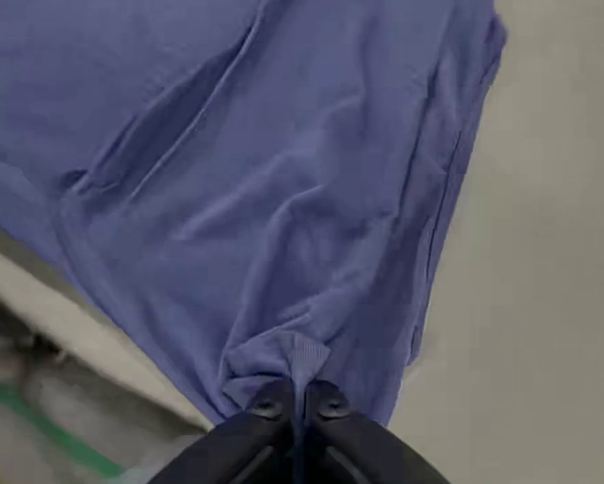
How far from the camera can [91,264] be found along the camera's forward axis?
6.63 inches

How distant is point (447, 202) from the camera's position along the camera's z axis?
223 millimetres

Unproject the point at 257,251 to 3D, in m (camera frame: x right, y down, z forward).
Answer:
(-0.018, 0.004, 0.156)

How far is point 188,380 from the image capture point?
0.492 ft

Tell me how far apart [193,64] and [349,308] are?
0.447 feet

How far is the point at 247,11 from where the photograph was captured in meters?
0.181

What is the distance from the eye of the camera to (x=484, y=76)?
246mm

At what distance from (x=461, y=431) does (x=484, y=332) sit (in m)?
0.062

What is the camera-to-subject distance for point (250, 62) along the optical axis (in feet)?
0.575

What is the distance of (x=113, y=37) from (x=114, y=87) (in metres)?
0.036

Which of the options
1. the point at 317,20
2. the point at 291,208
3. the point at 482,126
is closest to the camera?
the point at 291,208

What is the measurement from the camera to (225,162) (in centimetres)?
16.6

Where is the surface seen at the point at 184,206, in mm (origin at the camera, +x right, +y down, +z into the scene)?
(-51, -15, 161)

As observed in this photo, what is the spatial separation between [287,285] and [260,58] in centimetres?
11.2

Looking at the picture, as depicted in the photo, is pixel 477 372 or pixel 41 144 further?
pixel 477 372

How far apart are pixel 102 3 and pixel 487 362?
1.048 ft

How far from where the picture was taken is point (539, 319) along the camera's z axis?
20.4cm

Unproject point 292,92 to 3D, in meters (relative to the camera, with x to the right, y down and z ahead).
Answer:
(-0.004, -0.071, 0.174)

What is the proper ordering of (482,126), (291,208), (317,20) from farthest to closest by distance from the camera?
(482,126)
(317,20)
(291,208)

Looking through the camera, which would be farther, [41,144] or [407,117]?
[407,117]

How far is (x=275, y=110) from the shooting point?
0.566 feet

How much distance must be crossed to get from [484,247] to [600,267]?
9.2cm

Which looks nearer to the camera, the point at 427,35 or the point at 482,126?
the point at 427,35
